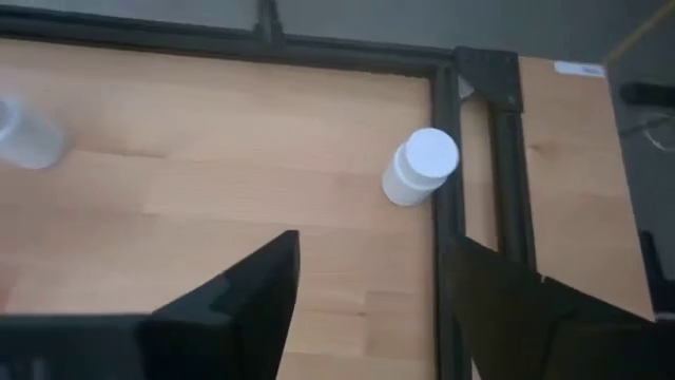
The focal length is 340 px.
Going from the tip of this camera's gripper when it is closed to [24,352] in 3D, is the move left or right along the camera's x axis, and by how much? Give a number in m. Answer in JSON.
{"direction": "left", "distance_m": 0.043}

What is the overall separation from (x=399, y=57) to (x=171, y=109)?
0.206 m

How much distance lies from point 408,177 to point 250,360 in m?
0.190

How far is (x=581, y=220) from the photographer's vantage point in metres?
0.284

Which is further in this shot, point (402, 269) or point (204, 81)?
point (204, 81)

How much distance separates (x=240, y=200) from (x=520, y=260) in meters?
0.224

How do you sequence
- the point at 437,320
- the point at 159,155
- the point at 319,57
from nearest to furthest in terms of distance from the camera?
the point at 437,320 → the point at 159,155 → the point at 319,57

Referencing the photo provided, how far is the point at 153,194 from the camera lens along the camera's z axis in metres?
0.273

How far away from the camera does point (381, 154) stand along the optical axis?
0.298 m

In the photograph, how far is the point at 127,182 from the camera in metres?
0.275

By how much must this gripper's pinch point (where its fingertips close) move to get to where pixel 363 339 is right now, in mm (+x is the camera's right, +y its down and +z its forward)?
(9, 93, 145)

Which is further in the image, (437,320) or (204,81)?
(204,81)

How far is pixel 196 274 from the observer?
259 mm

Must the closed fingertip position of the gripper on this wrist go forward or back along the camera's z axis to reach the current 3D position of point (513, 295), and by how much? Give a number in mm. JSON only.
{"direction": "back", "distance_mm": 42}

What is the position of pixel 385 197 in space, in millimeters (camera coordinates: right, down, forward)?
(41, 7, 287)

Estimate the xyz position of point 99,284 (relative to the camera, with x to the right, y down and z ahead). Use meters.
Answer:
(-0.176, 0.070, 0.252)

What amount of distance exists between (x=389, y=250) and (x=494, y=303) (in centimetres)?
20.1

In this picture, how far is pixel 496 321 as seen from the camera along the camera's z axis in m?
0.074

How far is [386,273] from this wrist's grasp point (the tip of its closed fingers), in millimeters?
169

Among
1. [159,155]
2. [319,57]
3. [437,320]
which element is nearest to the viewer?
[437,320]

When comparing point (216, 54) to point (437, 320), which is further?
point (216, 54)

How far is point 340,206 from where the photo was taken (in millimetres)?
282

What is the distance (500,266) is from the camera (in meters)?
0.076

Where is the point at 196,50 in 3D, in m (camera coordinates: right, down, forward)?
(-0.125, -0.124, 0.304)

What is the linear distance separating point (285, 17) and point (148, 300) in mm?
279

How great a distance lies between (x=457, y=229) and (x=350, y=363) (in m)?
0.129

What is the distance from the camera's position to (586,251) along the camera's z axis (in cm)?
27.5
